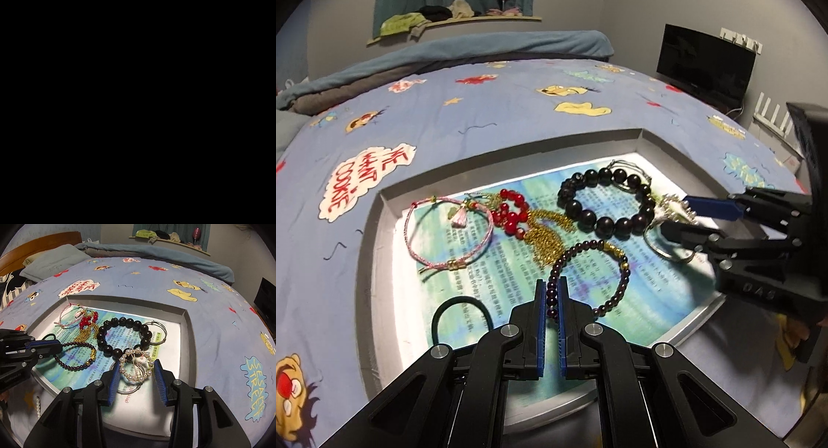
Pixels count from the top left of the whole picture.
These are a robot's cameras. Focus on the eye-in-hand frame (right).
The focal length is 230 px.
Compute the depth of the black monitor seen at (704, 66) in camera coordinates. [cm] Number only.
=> 94.6
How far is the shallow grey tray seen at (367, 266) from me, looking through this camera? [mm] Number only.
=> 115
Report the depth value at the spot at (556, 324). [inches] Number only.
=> 4.9
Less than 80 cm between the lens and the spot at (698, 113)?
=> Yep
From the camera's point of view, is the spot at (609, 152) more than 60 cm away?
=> Nope
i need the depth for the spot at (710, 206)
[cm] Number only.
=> 15.8
